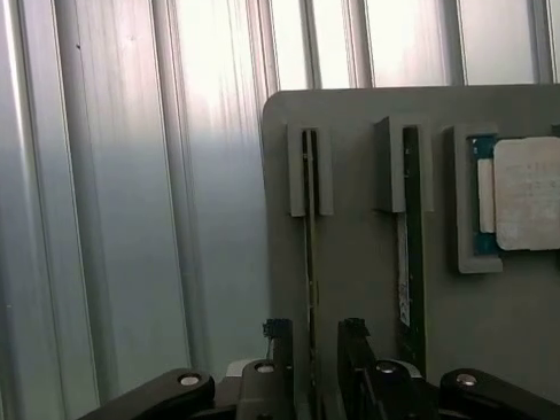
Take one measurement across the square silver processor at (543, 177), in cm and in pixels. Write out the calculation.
Real size ≈ 4.3 cm
Endpoints: (542, 138), (546, 249)
Size in the image = √((546 − 542)² + (249 − 138)²) = 111 px
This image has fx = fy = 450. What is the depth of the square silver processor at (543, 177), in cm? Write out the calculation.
Distance from the camera = focal length × real size / size in the image = 450 × 4.3 / 111 = 17.4 cm
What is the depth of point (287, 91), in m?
0.185
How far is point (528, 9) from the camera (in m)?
0.194
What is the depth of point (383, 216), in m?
0.184
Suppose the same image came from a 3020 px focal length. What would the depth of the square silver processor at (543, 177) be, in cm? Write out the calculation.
Distance from the camera = focal length × real size / size in the image = 3020 × 4.3 / 111 = 117.0 cm
